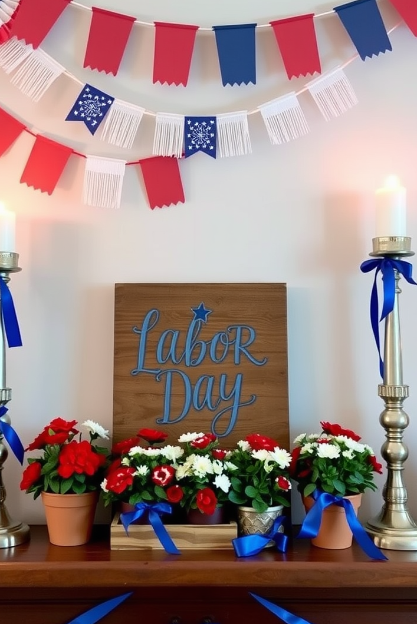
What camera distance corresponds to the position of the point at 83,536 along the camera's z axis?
3.54 ft

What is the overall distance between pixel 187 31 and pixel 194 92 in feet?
0.38

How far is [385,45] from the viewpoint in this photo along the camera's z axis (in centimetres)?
124

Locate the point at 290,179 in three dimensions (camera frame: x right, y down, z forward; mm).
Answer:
(165, -268, 1269)

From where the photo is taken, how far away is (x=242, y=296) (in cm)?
122

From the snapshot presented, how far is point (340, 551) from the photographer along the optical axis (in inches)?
41.6

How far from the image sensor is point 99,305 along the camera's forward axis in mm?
1233

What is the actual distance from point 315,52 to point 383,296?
50cm

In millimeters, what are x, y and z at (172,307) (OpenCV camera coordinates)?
(-70, -9, 1209)

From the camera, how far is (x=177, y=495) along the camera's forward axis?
1.02 m

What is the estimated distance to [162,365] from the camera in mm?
1196

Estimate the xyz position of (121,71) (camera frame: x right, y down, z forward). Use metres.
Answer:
(-0.18, -0.49, 1.27)

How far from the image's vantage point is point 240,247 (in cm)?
125

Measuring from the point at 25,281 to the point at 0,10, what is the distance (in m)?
0.54

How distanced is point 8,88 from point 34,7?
16 centimetres

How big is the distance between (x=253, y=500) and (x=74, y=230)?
2.05 feet

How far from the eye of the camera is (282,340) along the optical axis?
121 centimetres

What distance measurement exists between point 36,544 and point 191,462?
320 millimetres
